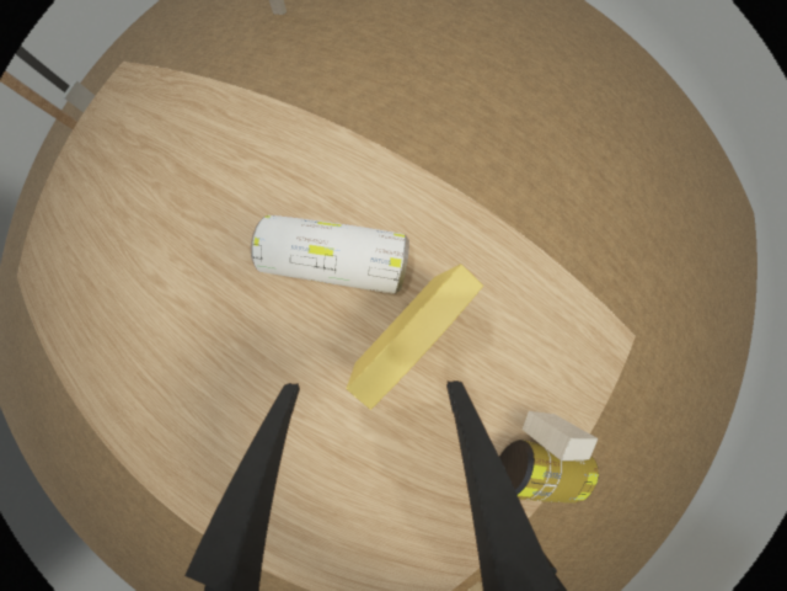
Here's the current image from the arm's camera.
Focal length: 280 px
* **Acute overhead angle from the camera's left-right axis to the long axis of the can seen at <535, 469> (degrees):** 23 deg
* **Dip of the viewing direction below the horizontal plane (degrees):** 86 deg
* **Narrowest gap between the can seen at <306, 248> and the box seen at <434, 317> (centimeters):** 1.6cm
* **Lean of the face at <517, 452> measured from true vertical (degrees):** 0 deg
